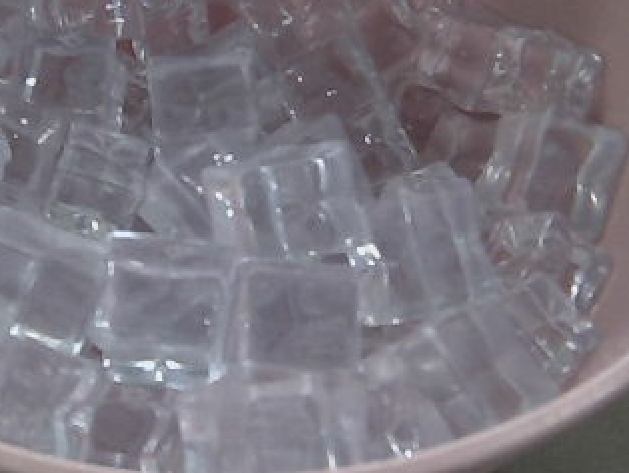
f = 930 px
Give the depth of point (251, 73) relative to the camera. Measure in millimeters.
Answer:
219 millimeters
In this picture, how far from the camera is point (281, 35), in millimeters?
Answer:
237 millimeters
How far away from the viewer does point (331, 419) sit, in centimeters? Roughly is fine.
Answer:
15 centimeters
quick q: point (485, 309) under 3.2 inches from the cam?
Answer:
no
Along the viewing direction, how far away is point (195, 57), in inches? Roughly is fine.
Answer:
9 inches
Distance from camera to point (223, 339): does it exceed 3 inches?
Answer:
yes
